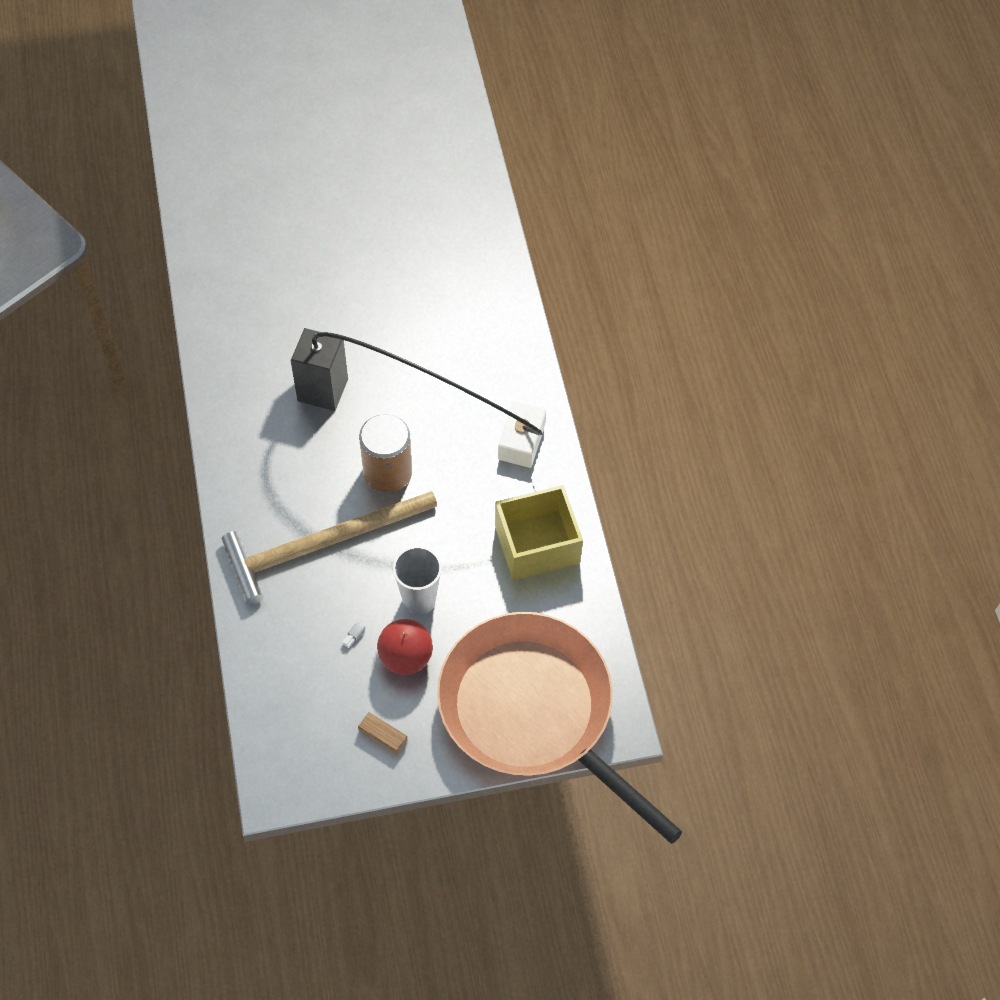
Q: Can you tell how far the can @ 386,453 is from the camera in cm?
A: approx. 234 centimetres
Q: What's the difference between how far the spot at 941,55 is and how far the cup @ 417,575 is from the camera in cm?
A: approx. 158 centimetres
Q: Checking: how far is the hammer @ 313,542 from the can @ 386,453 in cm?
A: approx. 17 centimetres
